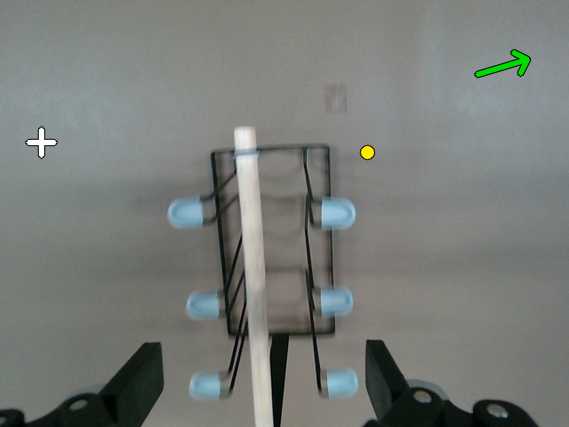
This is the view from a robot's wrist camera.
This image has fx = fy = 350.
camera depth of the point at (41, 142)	392 millimeters
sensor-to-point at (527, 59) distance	350 millimeters
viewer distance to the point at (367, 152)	377 millimeters
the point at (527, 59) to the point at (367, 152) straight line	185 millimeters
